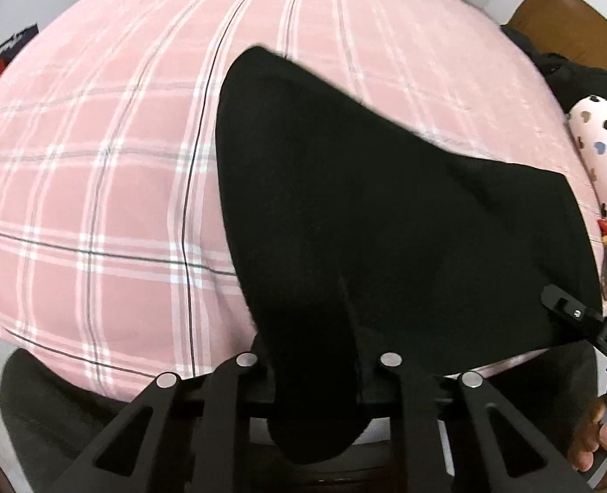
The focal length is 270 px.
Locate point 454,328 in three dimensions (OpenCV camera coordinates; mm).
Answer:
(122, 68, 186)

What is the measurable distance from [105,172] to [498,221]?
0.37 metres

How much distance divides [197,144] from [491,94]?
542 millimetres

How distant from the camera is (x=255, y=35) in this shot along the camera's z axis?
0.905 feet

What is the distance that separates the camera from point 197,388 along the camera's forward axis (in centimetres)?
6.7

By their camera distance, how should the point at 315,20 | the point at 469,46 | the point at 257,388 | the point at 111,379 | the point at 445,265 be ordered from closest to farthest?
the point at 257,388 → the point at 111,379 → the point at 445,265 → the point at 315,20 → the point at 469,46

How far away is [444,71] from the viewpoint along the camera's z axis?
35.0 cm

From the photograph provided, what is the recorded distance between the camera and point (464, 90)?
0.34 m

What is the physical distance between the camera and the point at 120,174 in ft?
0.61

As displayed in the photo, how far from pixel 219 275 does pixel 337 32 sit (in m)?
0.39

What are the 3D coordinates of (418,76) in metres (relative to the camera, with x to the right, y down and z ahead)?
(0.171, -0.257, 0.319)

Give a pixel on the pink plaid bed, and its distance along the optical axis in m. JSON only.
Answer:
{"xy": [102, 173], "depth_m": 0.183}

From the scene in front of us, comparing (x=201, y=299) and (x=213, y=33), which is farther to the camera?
(x=213, y=33)

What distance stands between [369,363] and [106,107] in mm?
327

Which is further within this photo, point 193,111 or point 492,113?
point 492,113

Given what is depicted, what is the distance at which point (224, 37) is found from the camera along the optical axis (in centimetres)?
26.5

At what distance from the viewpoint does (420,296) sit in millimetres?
189

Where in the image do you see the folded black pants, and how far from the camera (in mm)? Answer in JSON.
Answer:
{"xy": [386, 217], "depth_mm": 192}

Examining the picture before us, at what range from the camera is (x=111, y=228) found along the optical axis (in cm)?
17.4
